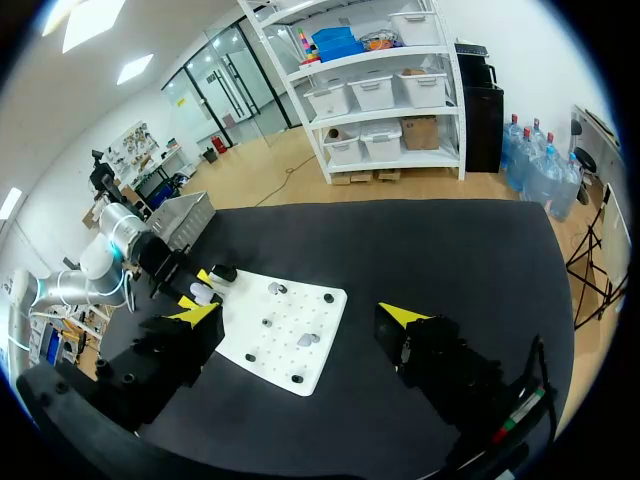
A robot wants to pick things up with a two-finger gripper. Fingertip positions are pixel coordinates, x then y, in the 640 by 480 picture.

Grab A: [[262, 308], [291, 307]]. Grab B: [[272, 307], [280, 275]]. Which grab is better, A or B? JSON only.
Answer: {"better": "B", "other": "misses"}

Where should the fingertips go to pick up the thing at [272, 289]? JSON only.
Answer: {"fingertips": [[265, 293], [293, 288]]}

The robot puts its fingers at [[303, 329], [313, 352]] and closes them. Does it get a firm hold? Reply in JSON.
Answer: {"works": true}

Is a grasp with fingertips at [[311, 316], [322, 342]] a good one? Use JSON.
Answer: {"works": false, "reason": "slips"}

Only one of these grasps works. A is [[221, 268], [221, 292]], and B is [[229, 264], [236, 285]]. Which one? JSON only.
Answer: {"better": "B", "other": "blocked"}

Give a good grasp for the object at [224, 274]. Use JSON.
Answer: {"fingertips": [[224, 290], [233, 263]]}

